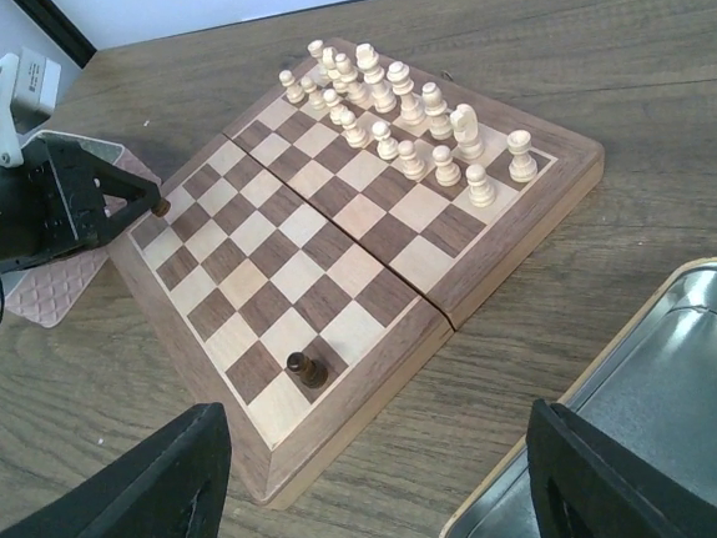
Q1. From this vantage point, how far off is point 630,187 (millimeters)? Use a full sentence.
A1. Point 630,187 has a depth from the camera of 297 millimeters.

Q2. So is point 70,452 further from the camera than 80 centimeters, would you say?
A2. No

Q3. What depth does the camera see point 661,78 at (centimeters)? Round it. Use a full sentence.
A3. The camera is separated from point 661,78 by 33 centimeters.

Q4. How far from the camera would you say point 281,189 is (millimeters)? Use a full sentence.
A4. Point 281,189 appears at a camera distance of 376 millimeters.

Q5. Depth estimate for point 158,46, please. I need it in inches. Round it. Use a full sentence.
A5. Seen from the camera, point 158,46 lies at a depth of 26 inches.

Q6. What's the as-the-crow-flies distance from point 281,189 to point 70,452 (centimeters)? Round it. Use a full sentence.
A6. A string stretched from point 281,189 to point 70,452 would measure 25 centimeters.

